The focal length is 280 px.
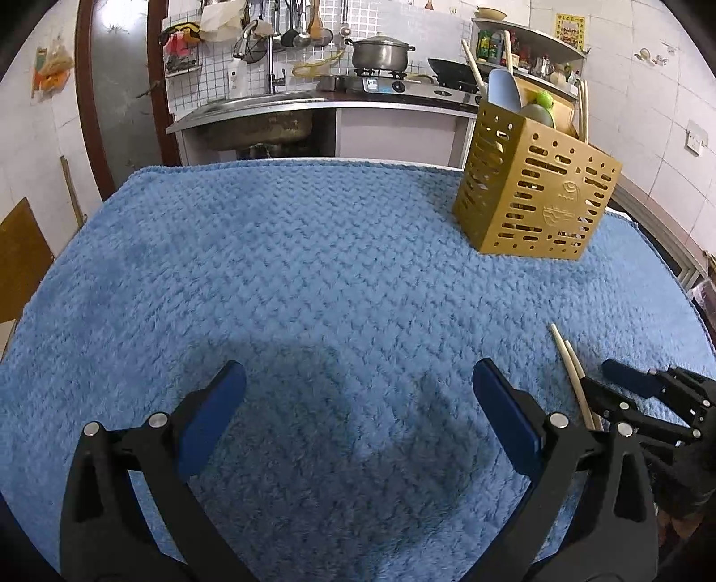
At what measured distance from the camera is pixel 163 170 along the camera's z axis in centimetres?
32.9

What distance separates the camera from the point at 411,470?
4.38 inches

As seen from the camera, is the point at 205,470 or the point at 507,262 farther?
the point at 507,262

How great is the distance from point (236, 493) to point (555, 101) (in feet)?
1.334

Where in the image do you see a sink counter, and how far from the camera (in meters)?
[268,107], 0.758 meters

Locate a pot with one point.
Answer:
(381,53)

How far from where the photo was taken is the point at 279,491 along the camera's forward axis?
9.9 centimetres

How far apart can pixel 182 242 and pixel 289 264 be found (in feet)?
0.384

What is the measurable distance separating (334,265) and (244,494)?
166 mm

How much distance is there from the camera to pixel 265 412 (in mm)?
128

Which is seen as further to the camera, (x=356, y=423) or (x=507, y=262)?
(x=507, y=262)

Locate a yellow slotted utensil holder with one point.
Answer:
[534, 197]

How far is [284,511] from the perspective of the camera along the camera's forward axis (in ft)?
0.303

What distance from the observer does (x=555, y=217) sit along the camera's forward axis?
0.679ft

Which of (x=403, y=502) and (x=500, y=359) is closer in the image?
(x=403, y=502)

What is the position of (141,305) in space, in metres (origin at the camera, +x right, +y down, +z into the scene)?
(-0.168, 0.016, 0.166)

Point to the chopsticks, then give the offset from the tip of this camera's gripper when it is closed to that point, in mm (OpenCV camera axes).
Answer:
[572,371], offset (154, 27, 16)

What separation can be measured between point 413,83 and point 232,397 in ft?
3.929

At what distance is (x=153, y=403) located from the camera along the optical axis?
0.119m

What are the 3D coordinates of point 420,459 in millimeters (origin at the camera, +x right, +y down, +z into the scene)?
(31, 86, 115)

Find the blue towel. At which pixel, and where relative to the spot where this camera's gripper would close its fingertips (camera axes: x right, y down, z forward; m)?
(291, 268), offset (-0.050, -0.048, 0.074)

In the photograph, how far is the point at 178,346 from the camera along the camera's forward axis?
0.148 meters
